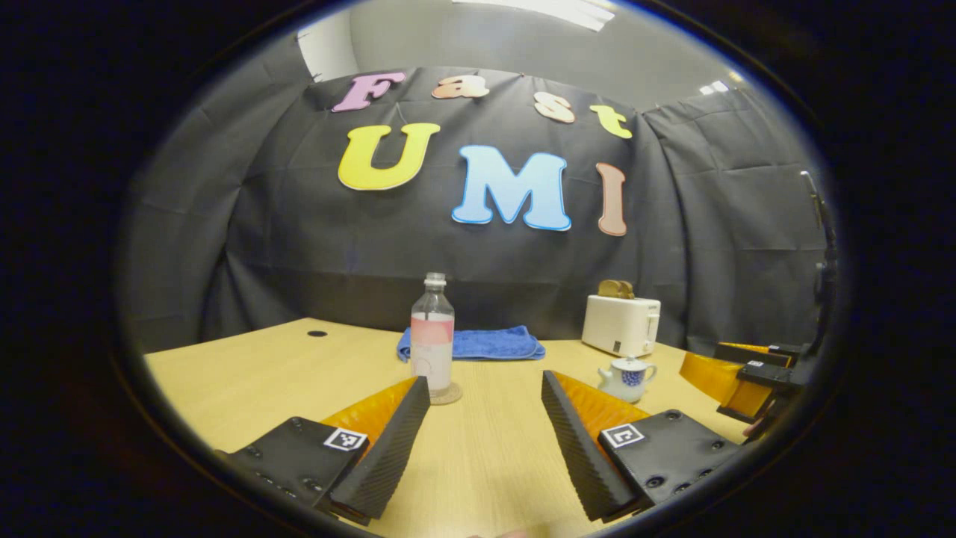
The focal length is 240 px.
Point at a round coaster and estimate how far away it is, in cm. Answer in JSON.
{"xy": [443, 397], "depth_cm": 32.0}
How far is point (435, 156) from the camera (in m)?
0.673
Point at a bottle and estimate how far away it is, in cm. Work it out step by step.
Pixel: (433, 312)
Endpoints: (411, 332), (453, 335)
Size in pixels = sqrt((453 - 411)^2 + (335 - 332)^2) = 42 px
Real size: about 5.9 cm
Distance from the camera = focal length * real size / size in pixels = 240 * 5.9 / 42 = 33.7 cm
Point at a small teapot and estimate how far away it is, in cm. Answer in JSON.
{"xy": [622, 382], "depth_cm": 27.0}
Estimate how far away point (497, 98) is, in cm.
72.1
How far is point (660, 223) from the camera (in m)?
0.780
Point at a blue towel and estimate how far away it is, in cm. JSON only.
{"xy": [509, 344], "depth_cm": 55.6}
